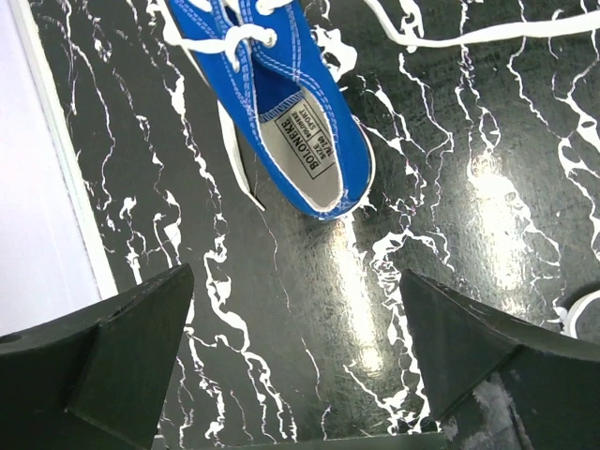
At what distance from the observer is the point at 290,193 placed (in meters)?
0.230

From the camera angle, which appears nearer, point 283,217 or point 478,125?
point 478,125

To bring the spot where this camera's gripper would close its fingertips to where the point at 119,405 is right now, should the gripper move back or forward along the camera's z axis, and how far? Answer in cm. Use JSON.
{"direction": "back", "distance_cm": 5.8}

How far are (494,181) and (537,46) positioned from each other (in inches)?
3.37

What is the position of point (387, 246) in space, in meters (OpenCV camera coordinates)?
(0.063, 0.013, 0.265)

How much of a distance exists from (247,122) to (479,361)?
0.181 meters

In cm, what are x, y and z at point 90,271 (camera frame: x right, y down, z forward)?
(-19.4, 4.0, 33.4)

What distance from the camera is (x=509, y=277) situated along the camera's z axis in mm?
249

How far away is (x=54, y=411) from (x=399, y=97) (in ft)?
0.809

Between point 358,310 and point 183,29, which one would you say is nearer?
point 183,29

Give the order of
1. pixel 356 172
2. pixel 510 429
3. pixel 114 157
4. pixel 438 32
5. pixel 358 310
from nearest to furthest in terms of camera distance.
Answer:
pixel 510 429, pixel 356 172, pixel 438 32, pixel 358 310, pixel 114 157

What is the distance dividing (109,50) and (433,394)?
13.20 inches

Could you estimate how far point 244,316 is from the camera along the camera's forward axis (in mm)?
302

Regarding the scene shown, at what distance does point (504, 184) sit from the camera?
0.241 meters

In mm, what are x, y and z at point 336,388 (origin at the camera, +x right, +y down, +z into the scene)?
(28, 129, 292)

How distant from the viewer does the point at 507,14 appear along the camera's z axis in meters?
0.226

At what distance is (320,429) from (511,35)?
0.320 metres

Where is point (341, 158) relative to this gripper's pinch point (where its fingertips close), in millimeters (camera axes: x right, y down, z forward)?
(23, -56, 46)

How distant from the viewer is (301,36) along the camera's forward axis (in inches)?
7.84

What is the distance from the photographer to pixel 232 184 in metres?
0.287

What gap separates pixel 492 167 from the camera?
241 millimetres

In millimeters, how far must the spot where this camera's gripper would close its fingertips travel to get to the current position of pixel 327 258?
130

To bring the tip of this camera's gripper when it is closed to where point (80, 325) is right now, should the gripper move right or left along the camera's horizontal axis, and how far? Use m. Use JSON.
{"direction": "left", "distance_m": 0.047}

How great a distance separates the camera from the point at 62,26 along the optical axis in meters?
0.304

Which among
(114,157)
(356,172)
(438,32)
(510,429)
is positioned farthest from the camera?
(114,157)

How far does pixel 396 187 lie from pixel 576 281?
0.133 metres

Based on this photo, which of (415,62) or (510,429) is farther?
(415,62)
